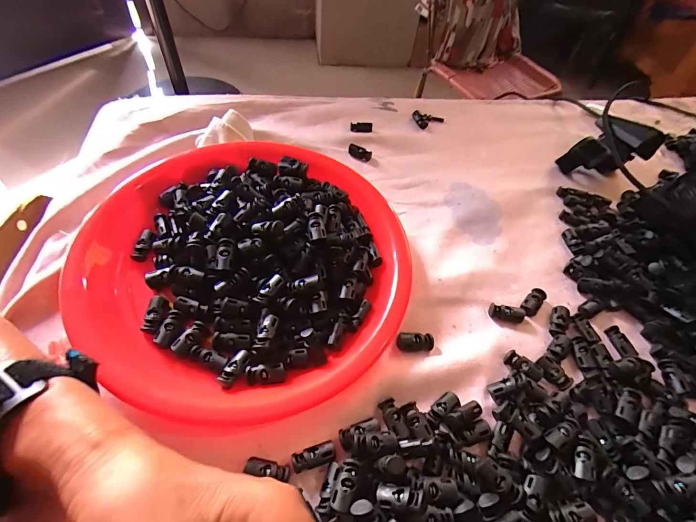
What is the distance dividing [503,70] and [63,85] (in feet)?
4.717

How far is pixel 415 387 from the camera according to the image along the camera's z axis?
26.5 cm

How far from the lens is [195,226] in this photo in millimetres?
303

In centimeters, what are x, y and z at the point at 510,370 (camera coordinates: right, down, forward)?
(12.4, 8.4, 28.1)

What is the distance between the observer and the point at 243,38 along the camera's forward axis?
141.8 cm

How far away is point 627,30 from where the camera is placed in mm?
1483

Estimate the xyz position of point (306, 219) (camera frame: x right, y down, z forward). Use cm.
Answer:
(-3.5, -3.5, 30.4)

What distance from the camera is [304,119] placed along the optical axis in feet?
1.521

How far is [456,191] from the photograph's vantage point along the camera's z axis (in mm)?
399

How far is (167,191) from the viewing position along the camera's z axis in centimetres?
33.2

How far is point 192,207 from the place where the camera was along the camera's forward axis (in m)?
0.312

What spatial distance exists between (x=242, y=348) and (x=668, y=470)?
0.937ft

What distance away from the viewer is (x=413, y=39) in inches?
57.02

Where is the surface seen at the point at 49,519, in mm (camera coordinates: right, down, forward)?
(-158, 137, 195)

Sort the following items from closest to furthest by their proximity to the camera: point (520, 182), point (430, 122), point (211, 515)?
point (211, 515), point (520, 182), point (430, 122)

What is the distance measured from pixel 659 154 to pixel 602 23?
4.792ft

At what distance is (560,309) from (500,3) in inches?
41.59

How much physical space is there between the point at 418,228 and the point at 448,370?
0.145m

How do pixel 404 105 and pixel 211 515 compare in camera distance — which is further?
pixel 404 105

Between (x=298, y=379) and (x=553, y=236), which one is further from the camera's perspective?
(x=553, y=236)

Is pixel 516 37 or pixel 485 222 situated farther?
pixel 516 37

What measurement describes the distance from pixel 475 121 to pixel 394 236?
275mm

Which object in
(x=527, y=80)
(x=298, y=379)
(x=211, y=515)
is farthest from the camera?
(x=527, y=80)
